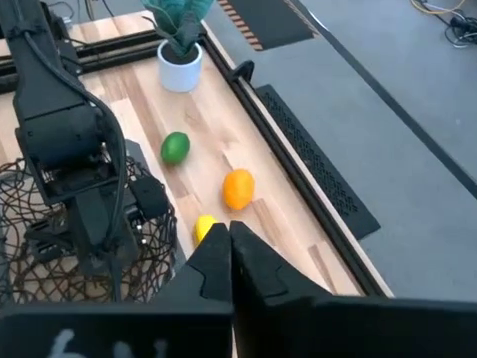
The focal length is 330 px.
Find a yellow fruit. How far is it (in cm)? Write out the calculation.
Pixel: (238, 191)
Edges: (235, 209), (240, 169)
Apparent span = sqrt((240 - 235)^2 + (209 - 169)^2) = 40 px
Physical span: about 7.4 cm
Depth = focal length * physical span / apparent span = 330 * 7.4 / 40 = 61.0 cm
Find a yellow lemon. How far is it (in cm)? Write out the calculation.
Pixel: (200, 224)
Edges: (195, 235), (211, 215)
Apparent span = sqrt((211 - 195)^2 + (235 - 215)^2) = 26 px
Physical span: about 4.4 cm
Depth = focal length * physical span / apparent span = 330 * 4.4 / 26 = 55.8 cm
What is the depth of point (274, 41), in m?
2.184
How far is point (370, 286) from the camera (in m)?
0.532
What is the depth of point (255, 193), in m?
0.618
